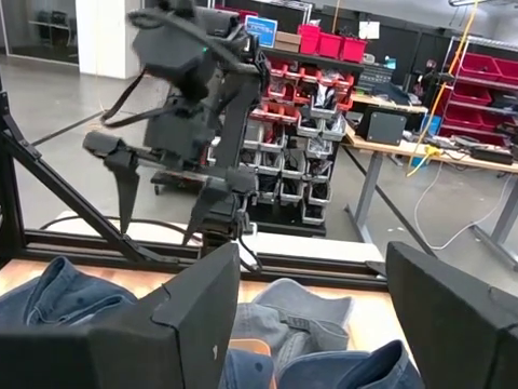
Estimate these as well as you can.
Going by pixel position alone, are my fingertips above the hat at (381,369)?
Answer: yes
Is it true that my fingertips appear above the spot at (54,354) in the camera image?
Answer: yes
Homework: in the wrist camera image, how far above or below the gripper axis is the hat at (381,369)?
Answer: down 30.7 cm
